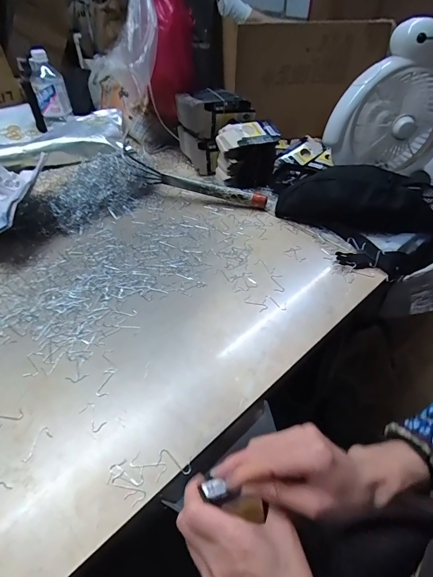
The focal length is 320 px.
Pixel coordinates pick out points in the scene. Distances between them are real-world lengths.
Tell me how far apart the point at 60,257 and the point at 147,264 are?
0.487 ft

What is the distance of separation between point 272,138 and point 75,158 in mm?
455

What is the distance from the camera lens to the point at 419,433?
0.308m

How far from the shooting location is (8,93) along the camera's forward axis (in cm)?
194.4

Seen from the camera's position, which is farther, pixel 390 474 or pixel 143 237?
pixel 143 237

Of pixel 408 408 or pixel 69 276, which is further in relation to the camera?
pixel 408 408

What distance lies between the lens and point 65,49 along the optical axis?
221.2 cm

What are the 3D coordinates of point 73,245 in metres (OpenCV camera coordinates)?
(-0.250, -0.076, 0.563)

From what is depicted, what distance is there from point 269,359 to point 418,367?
477mm

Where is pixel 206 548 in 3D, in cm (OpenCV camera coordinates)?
(-0.7, 20.1, 24.9)

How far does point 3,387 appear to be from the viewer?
0.378 meters

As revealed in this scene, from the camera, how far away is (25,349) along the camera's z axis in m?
0.416

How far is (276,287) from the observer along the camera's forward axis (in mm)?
494

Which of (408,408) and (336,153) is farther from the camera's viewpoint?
(408,408)

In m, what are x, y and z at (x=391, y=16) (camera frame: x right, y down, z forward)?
(0.375, -0.583, 0.693)

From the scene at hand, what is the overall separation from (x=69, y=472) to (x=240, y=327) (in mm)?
251

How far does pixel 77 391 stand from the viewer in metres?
0.376

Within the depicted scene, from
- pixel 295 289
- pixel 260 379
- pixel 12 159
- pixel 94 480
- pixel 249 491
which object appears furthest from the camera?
pixel 12 159

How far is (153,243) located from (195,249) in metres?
0.076

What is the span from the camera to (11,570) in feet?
0.882

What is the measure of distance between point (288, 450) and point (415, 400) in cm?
64.2

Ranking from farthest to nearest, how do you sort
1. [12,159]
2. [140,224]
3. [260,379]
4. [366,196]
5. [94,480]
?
[12,159]
[140,224]
[366,196]
[260,379]
[94,480]

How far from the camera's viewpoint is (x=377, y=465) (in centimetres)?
29.8
